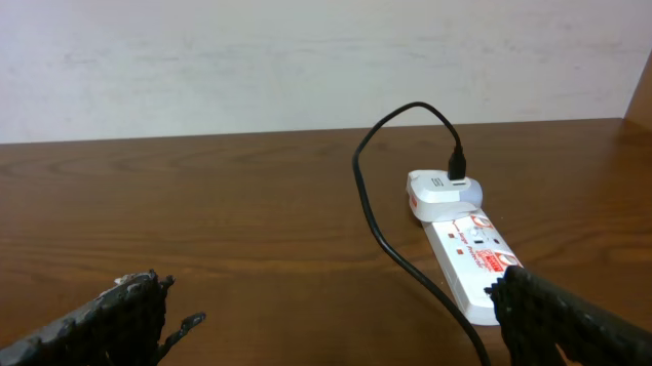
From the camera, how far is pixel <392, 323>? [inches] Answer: Approximately 10.5 in.
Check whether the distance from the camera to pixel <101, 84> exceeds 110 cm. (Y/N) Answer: N.
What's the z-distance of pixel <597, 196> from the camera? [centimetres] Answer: Approximately 40.9 cm.
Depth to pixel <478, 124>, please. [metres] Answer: Approximately 0.606 m.
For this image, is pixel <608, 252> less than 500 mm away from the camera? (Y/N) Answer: Y.
